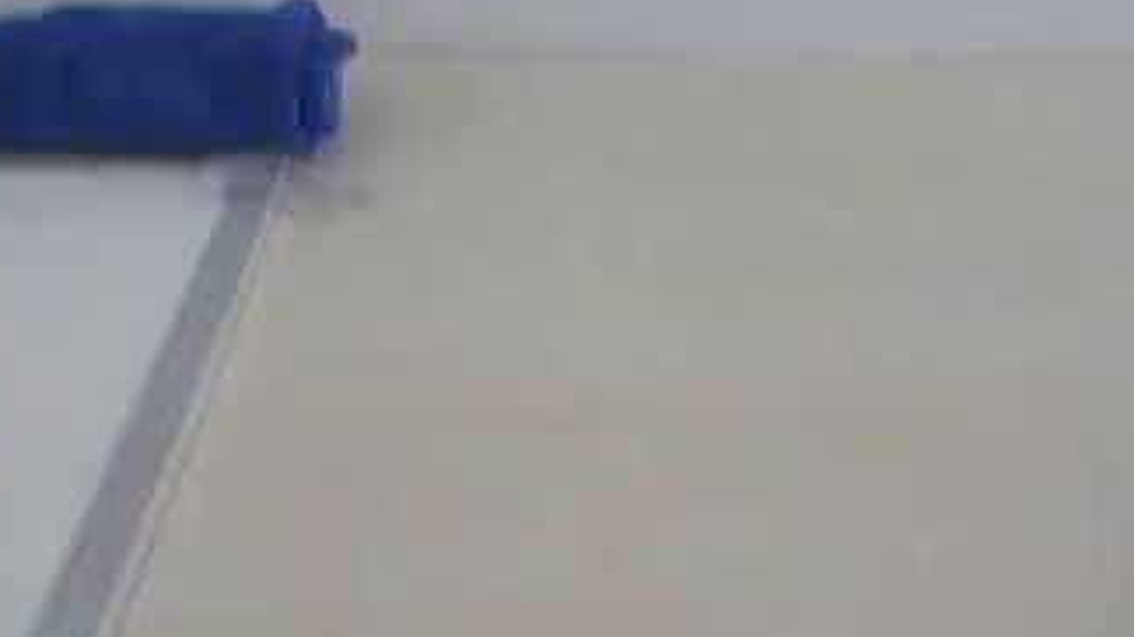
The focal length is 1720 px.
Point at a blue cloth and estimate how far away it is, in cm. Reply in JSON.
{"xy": [75, 78], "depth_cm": 57.6}
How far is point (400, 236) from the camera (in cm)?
55.6
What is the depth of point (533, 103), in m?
0.641
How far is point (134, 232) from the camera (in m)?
0.555
